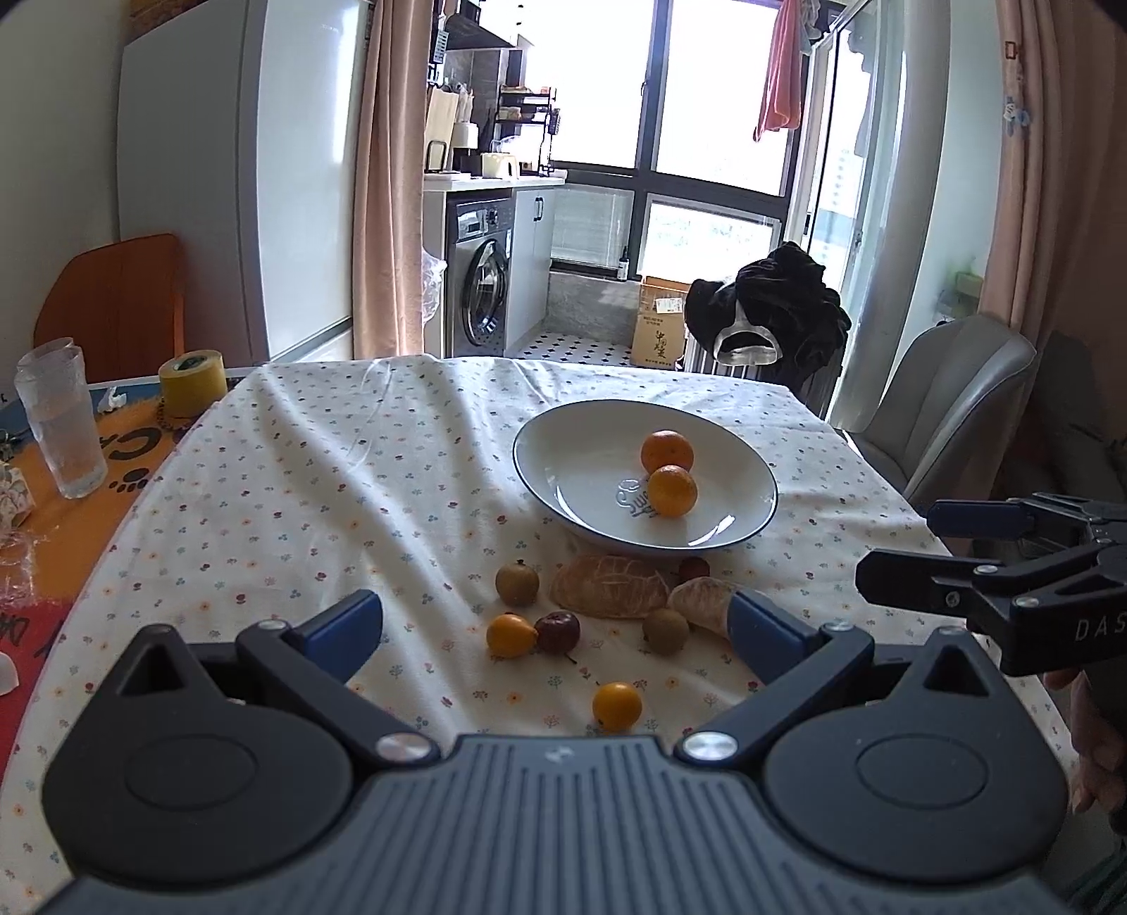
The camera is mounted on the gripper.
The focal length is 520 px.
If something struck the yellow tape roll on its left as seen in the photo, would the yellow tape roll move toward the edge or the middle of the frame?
the middle
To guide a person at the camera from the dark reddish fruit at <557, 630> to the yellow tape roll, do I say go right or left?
left
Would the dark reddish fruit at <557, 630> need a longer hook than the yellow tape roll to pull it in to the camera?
no
